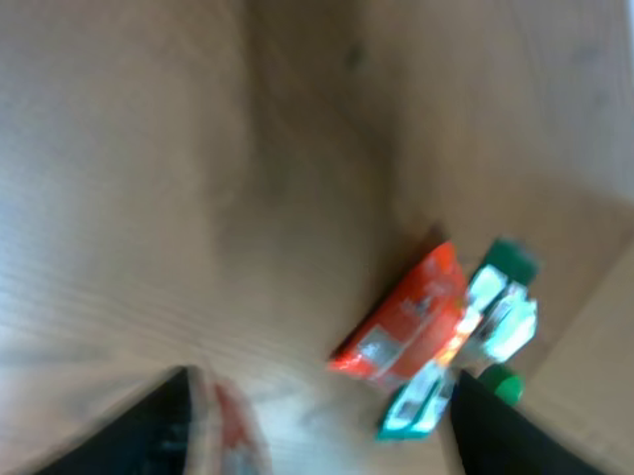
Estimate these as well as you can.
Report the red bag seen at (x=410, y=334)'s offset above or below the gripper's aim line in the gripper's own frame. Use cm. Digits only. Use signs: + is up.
-19.8
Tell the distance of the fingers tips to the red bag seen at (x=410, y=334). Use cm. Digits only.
34.3
